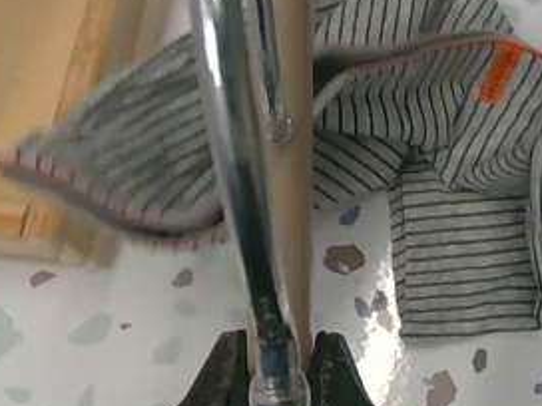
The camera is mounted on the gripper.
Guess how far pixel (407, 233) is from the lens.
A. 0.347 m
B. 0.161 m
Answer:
A.
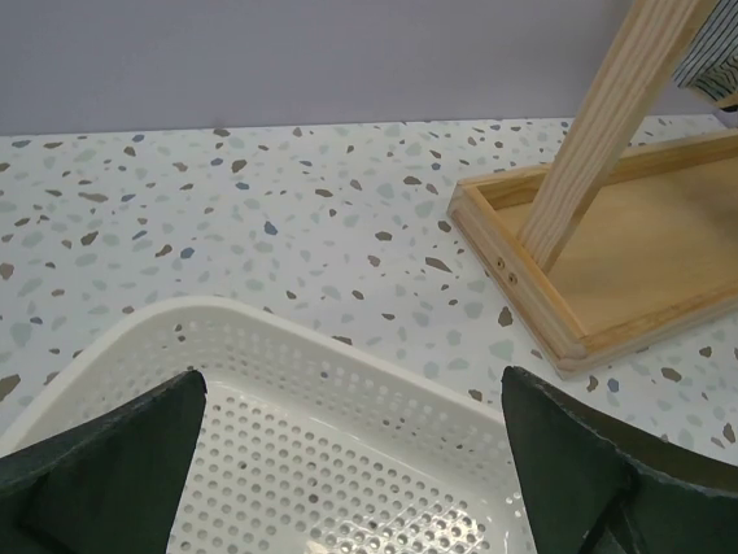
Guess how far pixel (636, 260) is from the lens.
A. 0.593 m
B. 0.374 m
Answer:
A.
